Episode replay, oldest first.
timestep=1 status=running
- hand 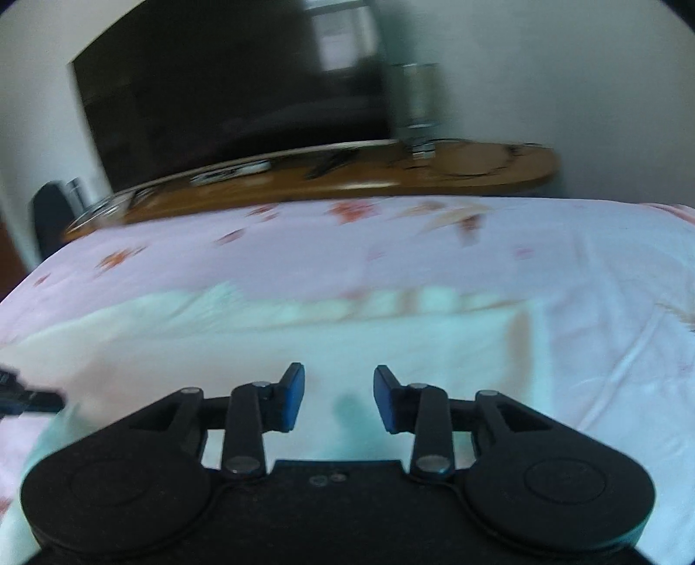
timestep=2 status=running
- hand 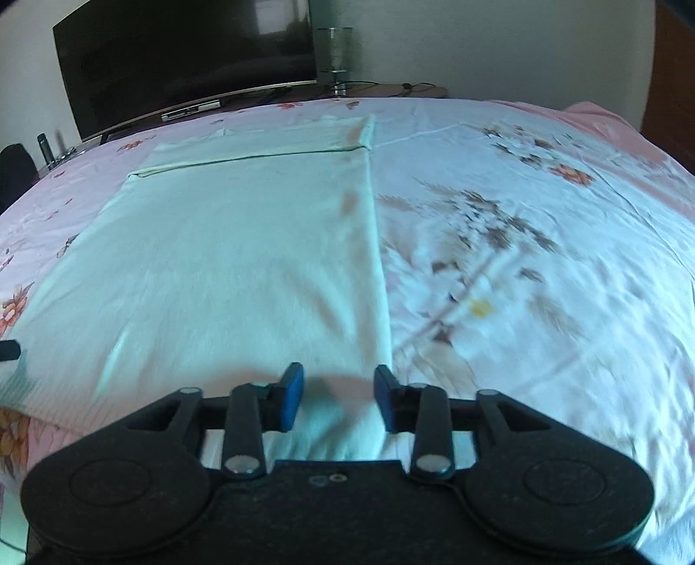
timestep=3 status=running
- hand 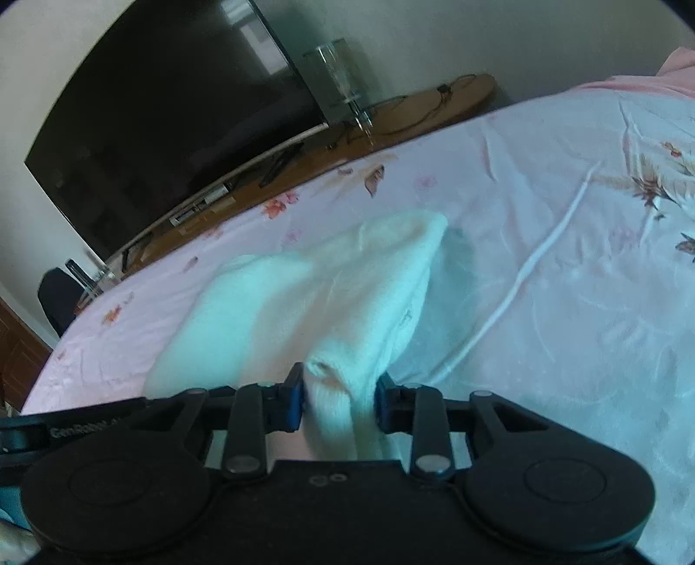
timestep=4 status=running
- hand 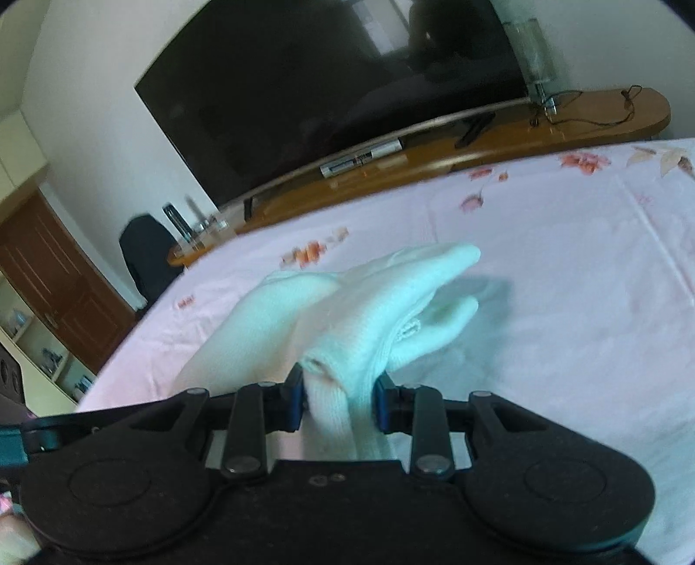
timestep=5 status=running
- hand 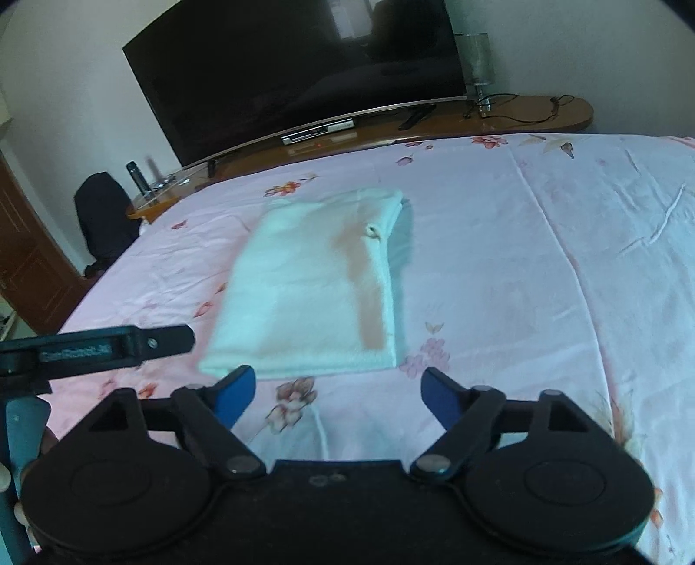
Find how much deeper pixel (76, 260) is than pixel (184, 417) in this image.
Approximately 91.5 in
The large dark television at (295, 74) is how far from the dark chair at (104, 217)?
Approximately 65.7 in
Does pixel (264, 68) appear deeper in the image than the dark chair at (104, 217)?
No
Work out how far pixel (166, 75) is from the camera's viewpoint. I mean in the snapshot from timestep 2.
Approximately 36.6 in
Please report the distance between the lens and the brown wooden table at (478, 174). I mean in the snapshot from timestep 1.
Approximately 27.3 in
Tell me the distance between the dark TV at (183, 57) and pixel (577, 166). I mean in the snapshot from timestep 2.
Approximately 51.3 in
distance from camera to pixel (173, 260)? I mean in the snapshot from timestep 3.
Approximately 20.7 in
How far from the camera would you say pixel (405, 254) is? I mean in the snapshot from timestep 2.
Approximately 9.6 in
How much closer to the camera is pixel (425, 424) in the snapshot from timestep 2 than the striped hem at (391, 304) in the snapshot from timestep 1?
7.1 in
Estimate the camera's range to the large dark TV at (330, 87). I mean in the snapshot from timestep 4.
Approximately 30.3 in
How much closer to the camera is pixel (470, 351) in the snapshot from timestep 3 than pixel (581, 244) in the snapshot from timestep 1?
4.7 in
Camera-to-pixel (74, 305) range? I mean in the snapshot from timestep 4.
Approximately 90.1 in
